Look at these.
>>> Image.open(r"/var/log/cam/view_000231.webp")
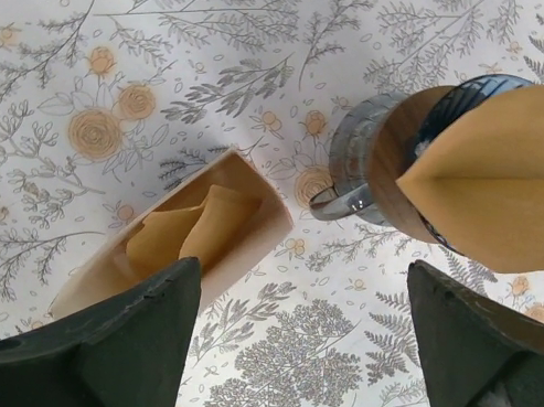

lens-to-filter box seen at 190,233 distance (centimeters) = 25
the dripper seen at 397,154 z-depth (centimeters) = 26
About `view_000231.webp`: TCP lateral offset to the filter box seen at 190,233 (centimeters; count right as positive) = -7
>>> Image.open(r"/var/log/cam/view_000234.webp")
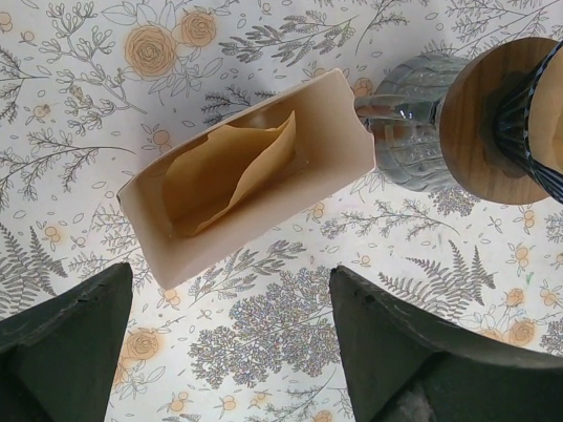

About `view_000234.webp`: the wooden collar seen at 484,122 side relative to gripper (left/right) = right
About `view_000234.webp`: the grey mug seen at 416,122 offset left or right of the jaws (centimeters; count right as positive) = 12
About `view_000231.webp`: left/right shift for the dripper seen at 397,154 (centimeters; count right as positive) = 6
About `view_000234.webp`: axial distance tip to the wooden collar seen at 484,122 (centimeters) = 12
